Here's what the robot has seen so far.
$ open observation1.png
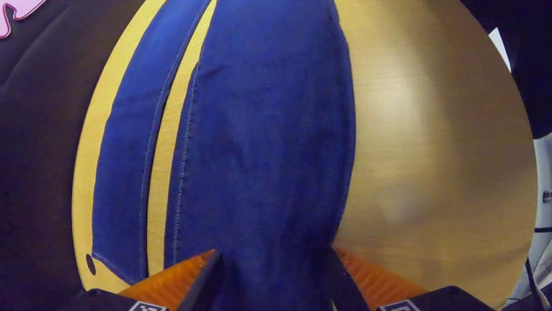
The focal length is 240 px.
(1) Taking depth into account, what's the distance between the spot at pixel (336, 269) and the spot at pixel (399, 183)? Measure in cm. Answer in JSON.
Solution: {"value_cm": 7.1}
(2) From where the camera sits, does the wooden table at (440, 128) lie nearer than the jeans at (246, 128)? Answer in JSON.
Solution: {"value": true}
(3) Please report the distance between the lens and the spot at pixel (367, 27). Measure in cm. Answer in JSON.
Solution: {"value_cm": 15.4}
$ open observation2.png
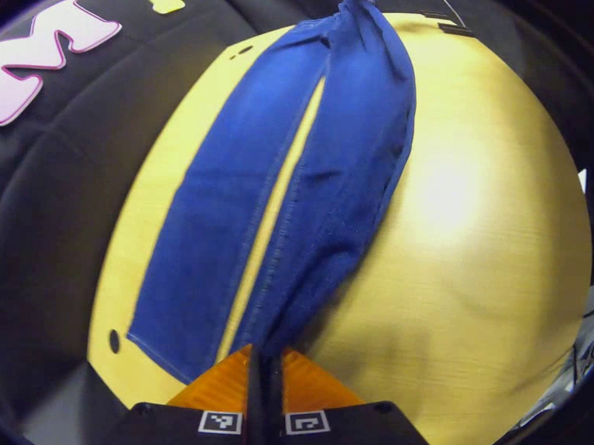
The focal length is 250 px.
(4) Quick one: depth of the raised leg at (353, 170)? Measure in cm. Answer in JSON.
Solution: {"value_cm": 16.8}
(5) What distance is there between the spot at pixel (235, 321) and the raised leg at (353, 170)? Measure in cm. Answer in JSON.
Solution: {"value_cm": 15.0}
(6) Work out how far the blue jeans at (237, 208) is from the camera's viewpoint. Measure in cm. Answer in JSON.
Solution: {"value_cm": 20.4}
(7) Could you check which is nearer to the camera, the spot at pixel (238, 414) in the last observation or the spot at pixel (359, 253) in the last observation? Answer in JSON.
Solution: {"value": "spot at pixel (238, 414) in the last observation"}
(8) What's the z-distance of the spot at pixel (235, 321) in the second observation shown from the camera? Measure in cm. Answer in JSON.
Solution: {"value_cm": 16.3}
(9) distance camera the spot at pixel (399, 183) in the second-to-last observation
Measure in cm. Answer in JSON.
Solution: {"value_cm": 13.0}
